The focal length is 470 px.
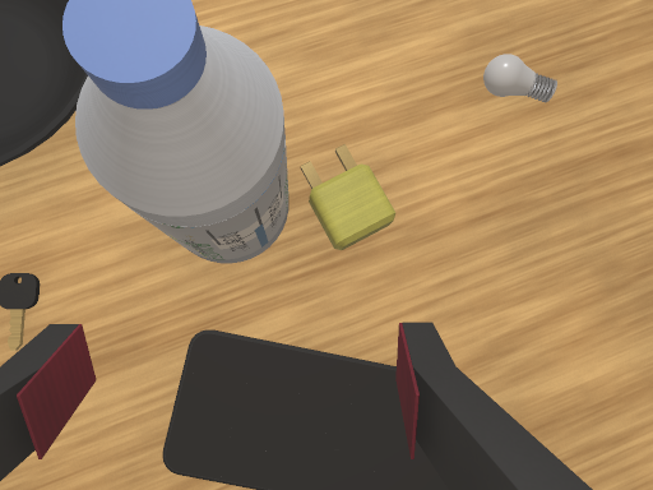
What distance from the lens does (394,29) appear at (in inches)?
11.55

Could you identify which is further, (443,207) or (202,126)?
(443,207)

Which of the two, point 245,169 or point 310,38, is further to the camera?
point 310,38

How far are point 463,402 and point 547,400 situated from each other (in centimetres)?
18.5

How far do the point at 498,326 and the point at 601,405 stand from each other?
7.1 cm

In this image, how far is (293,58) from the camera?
0.937ft

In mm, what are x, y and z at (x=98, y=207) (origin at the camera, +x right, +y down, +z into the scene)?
(-127, -21, 263)

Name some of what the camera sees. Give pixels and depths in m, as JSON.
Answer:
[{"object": "key", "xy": [18, 303], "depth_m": 0.248}, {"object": "plug", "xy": [348, 202], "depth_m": 0.250}, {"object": "bulb", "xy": [517, 79], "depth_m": 0.270}, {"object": "phone", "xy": [290, 420], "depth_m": 0.242}, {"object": "bottle", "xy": [181, 124], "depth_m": 0.128}]

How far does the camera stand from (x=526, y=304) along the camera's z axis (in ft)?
0.881

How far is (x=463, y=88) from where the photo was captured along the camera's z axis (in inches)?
11.39

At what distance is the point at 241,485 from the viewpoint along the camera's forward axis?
23.6 centimetres

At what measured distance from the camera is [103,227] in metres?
0.261

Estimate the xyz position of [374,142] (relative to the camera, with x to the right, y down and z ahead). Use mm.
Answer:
(28, -61, 280)

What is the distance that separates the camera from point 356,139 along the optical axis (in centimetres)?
27.9

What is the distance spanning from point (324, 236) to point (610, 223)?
0.170 meters

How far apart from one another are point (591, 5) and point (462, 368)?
24.6 centimetres

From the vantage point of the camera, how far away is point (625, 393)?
0.864 feet

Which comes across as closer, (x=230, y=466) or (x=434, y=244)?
(x=230, y=466)
